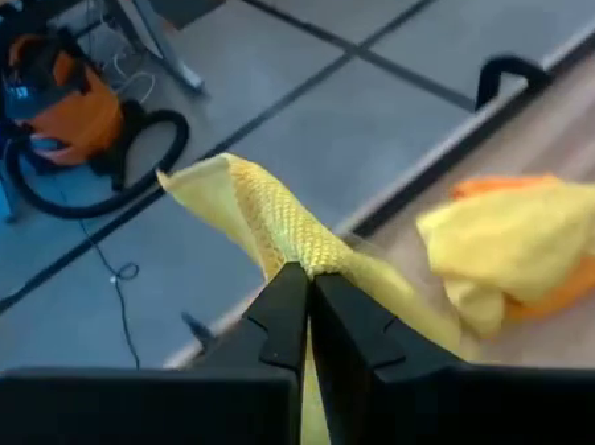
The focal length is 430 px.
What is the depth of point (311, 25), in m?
2.590
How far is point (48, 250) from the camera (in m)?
2.083
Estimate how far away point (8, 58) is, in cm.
203.7
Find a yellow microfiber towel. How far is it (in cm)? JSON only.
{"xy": [528, 240], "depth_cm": 46.3}
